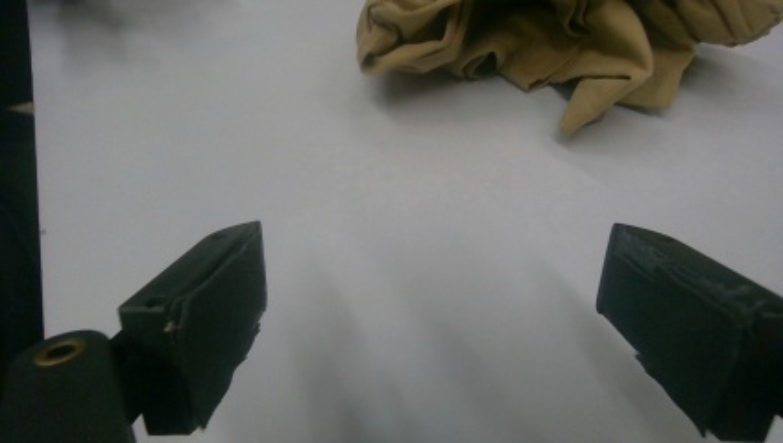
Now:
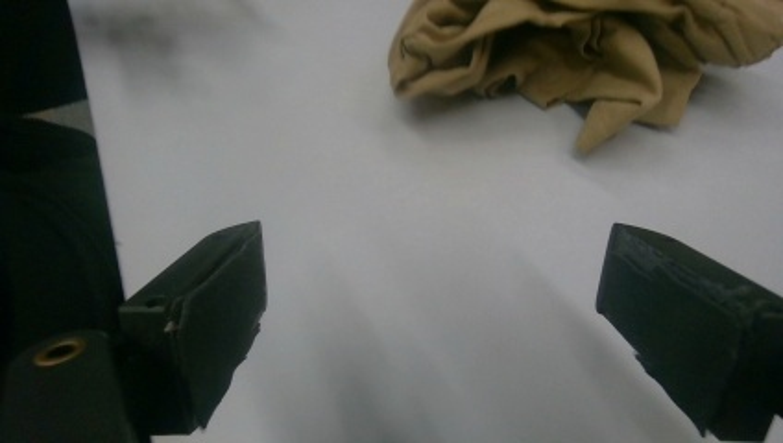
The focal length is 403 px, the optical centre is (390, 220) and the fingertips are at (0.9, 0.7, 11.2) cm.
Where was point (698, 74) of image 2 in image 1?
[691, 54]
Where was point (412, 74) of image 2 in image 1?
[381, 48]
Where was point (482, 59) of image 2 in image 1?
[458, 33]
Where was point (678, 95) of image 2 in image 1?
[670, 75]
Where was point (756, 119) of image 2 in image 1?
[752, 103]
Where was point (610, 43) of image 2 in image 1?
[597, 16]
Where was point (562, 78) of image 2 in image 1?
[546, 58]
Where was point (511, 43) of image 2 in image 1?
[491, 20]
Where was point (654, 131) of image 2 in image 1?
[644, 115]
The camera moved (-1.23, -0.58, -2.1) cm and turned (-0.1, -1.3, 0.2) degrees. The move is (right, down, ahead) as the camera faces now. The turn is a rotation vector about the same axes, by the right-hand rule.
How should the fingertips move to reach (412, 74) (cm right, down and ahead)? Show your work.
Same point in image 1: (381, 48)
Lens distortion: small
Without the rotation = (381, 48) rotated by (0.1, 1.3, -0.2) degrees = (390, 47)
Shift in y = 47 - 74 = -27 px
Pixels from centre = 47 - 220 = -173 px
Depth = (focal length * move down - pixels from centre * move ahead) / shift = (403 * (-0.58) - (-173) * (-2.1)) / (-27) = (-233.74 - 363.3) / (-27) = -597.04 / (-27) = 22.1 cm
Right of the camera = (x - centre x) * depth / focal length = (412 - 390) * 22.1 / 403 = 1.2 cm
Down from the camera = (y - centre y) * depth / focal length = (74 - 220) * 22.1 / 403 = -8.0 cm
Offset = (right, down, depth) - fingertips = (1.2, -8.0, 22.1) - (0.9, 0.7, 11.2) = (0.3, -8.7, 10.9) cm
Would the fingertips close on that exact spot? no
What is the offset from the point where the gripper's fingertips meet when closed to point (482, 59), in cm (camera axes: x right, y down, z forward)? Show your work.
Same point in image 1: (458, 33)
Lens distortion: small
Without the rotation = (458, 33) rotated by (0.1, 1.3, -0.2) degrees = (467, 31)
Shift in y = 31 - 59 = -28 px
Pixels from centre = 31 - 220 = -189 px
Depth = (focal length * move down - pixels from centre * move ahead) / shift = (403 * (-0.58) - (-189) * (-2.1)) / (-28) = (-233.74 - 396.9) / (-28) = -630.64 / (-28) = 22.5 cm
Right of the camera = (x - centre x) * depth / focal length = (482 - 390) * 22.5 / 403 = 5.1 cm
Down from the camera = (y - centre y) * depth / focal length = (59 - 220) * 22.5 / 403 = -9.0 cm
Offset = (right, down, depth) - fingertips = (5.1, -9.0, 22.5) - (0.9, 0.7, 11.2) = (4.2, -9.7, 11.3) cm
Would the fingertips close on that exact spot? no
